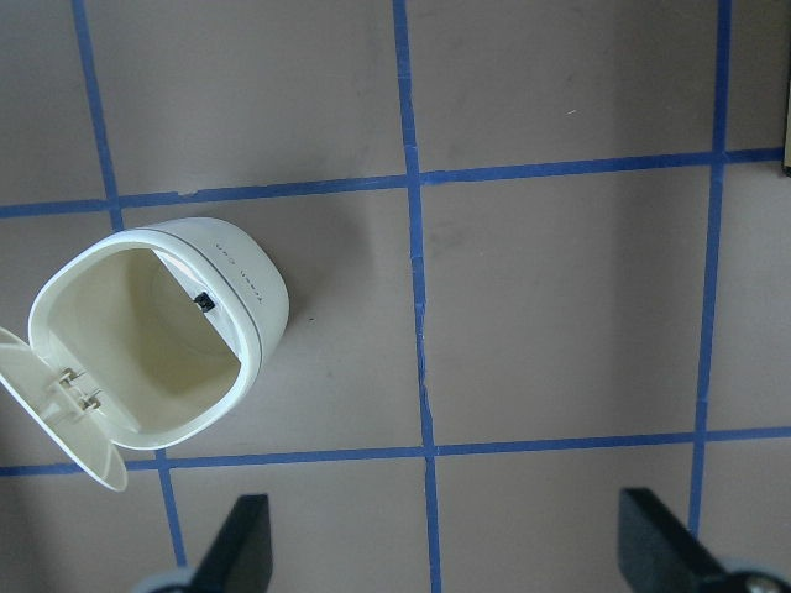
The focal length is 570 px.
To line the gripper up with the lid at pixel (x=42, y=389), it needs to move 0.220 meters left.
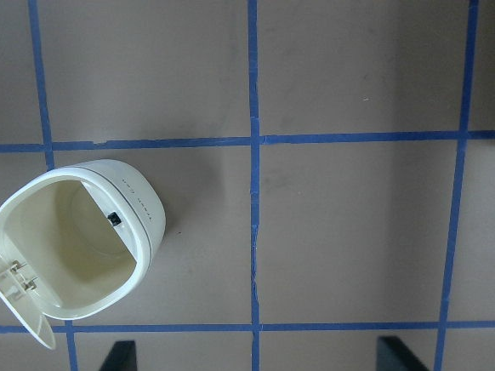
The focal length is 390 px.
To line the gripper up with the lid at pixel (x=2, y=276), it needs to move 0.202 meters left.
